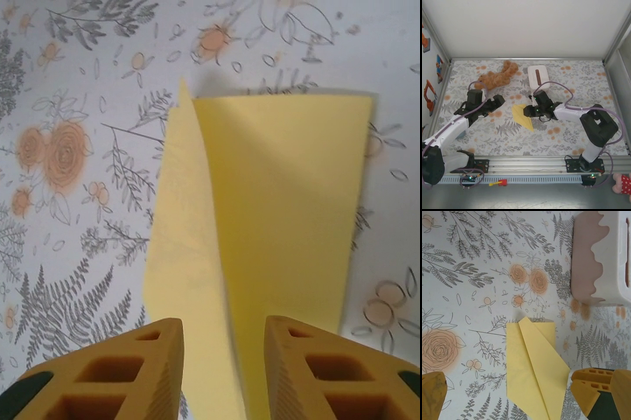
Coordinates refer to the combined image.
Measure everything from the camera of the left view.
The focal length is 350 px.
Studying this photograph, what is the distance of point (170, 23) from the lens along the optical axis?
0.586ft

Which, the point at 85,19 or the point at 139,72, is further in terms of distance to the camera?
the point at 85,19

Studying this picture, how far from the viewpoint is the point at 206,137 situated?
0.518 ft

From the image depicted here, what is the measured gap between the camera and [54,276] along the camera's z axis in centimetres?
21.9

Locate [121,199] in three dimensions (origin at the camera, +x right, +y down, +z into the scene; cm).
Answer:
(-4.8, -0.5, 19.0)

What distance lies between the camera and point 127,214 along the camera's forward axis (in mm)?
187

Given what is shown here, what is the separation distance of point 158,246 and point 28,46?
7.65 inches

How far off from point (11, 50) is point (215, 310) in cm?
25.7

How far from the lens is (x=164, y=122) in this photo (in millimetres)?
176

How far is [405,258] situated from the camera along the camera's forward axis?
0.370ft

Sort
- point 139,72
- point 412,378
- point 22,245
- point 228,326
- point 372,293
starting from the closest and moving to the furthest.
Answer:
point 412,378
point 372,293
point 228,326
point 139,72
point 22,245

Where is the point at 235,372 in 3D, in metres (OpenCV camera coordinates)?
(0.011, 0.068, 0.143)

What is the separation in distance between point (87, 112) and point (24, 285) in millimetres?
125

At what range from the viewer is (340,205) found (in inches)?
4.90

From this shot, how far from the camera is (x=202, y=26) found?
0.167m

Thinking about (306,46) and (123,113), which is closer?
(306,46)

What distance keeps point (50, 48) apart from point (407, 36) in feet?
0.729
